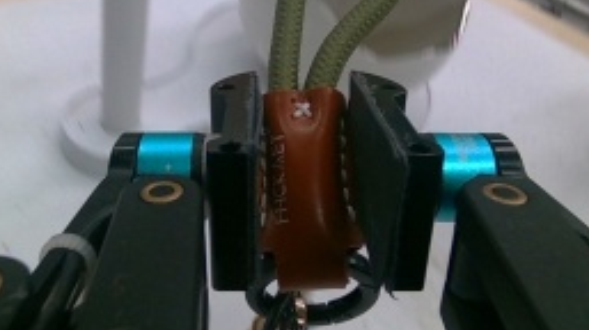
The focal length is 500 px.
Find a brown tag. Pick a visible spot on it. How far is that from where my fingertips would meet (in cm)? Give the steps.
Where the fingertips would meet: pixel (301, 145), depth ~ 11.4 cm
Brown tag: pixel (310, 232), depth ~ 9.0 cm
Forward = object depth - fingertip depth = 9.0 - 11.4 = -2.4 cm
Right of the fingertips ~ 0.0 cm
Down from the fingertips ~ 1.4 cm
Straight-line distance = sqrt(forward**2 + right**2 + down**2) = sqrt((-2.4)**2 + 0.0**2 + 1.4**2) = 2.8 cm
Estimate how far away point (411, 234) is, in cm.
7.8
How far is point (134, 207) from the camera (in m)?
0.07
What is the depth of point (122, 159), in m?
0.09
